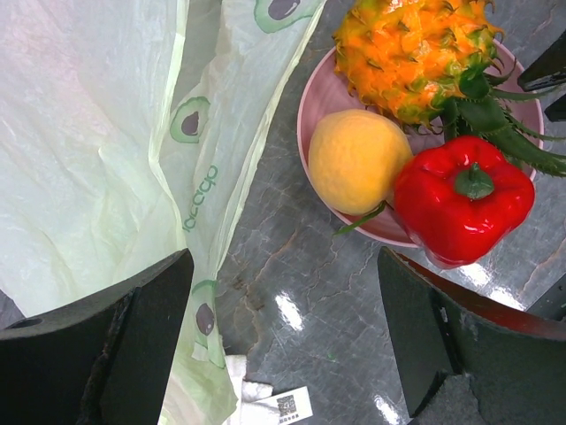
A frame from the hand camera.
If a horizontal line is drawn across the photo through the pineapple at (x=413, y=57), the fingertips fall below it.
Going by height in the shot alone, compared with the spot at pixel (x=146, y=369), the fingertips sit higher.
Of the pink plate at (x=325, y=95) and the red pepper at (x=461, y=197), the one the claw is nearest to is the red pepper.
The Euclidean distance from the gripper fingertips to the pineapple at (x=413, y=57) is 0.162 metres.
